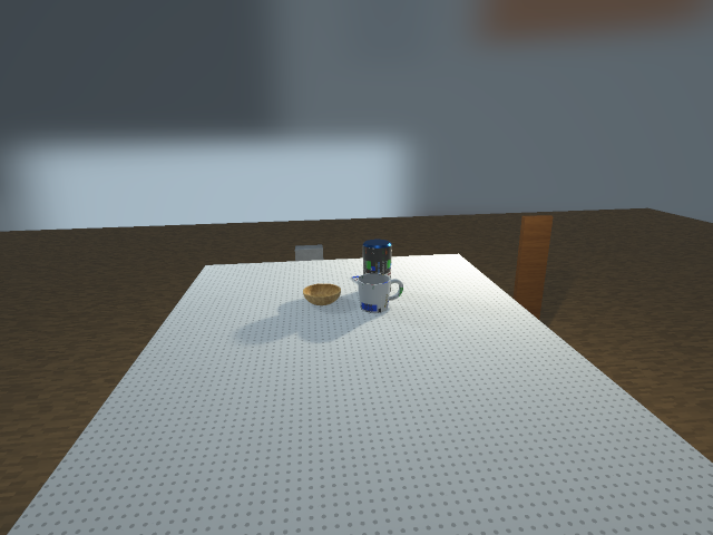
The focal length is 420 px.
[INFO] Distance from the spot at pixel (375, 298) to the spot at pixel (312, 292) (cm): 17 cm
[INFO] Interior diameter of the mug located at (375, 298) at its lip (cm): 7 cm
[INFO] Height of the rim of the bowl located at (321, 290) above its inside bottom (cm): 2 cm
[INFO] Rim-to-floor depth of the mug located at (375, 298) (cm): 6 cm
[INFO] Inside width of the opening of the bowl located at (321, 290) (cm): 8 cm
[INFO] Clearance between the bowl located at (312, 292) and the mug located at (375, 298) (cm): 5 cm
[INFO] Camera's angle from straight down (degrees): 72°
